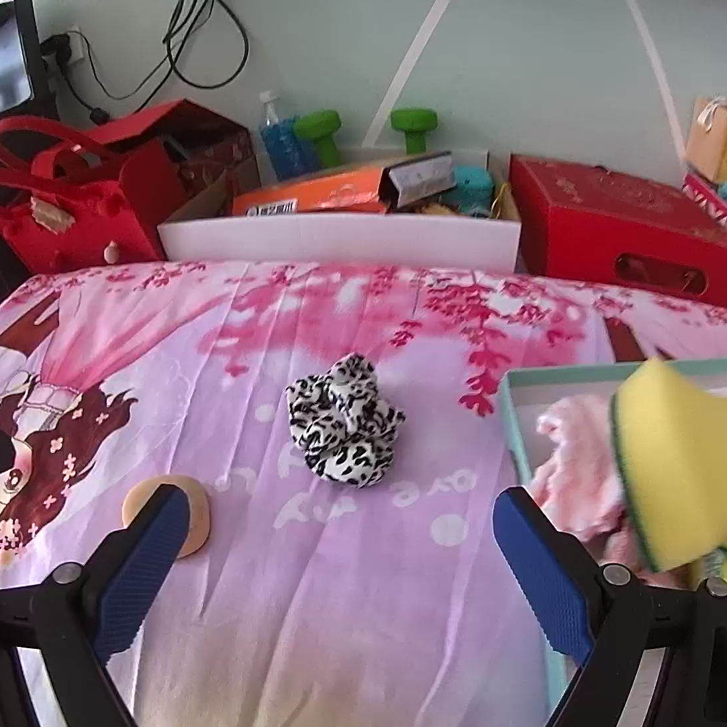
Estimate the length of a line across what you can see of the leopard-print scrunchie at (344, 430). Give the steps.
Actual size ~ 5.3 cm
Edges: (302, 450), (389, 402)
Apparent size = sqrt((389 - 302)**2 + (450 - 402)**2) = 99 px
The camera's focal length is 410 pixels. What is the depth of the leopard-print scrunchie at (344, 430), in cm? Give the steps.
Distance = focal length * actual size / apparent size = 410 * 5.3 / 99 = 21.9 cm
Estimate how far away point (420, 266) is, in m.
0.392
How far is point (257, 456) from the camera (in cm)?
23.3
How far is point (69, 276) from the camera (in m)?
0.446
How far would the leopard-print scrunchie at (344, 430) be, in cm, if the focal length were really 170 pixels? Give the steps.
Distance = focal length * actual size / apparent size = 170 * 5.3 / 99 = 9.1 cm
